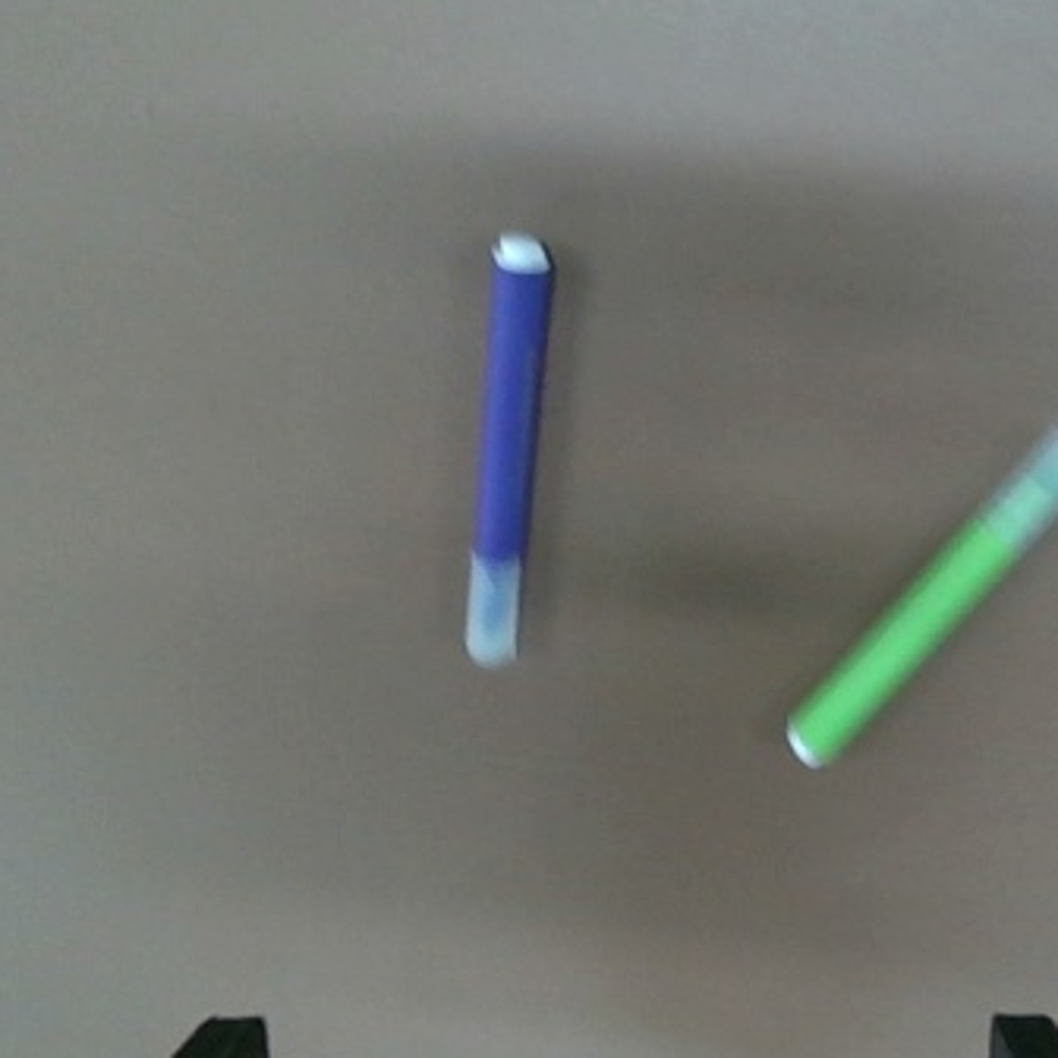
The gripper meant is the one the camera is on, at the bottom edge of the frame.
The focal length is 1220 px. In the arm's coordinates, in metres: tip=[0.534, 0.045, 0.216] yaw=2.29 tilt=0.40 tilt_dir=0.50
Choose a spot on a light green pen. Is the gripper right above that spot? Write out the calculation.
Light green pen: pixel (984, 552)
Where the gripper would land: (741, 445)
Error right in the picture: about 0.072 m
Error up in the picture: about -0.029 m
Picture right, in the arm's axes = (cos(yaw), sin(yaw)) = (cos(2.29), sin(2.29)) = (-0.659, 0.752)
Picture up, in the arm's axes = (-sin(yaw), cos(yaw)) = (-0.752, -0.659)
Move = error right * picture right + error up * picture up = 0.072 * (-0.659, 0.752) + (-0.029) * (-0.752, -0.659) = (-0.026, 0.073) m
Goal = tip + move = (0.534, 0.045) + (-0.026, 0.073) = (0.508, 0.118) m
Length of the move = sqrt((-0.026)^2 + 0.073^2) = 0.077 m
Lined up (within 0.02 m)? 0.077 >= 0.02, so no
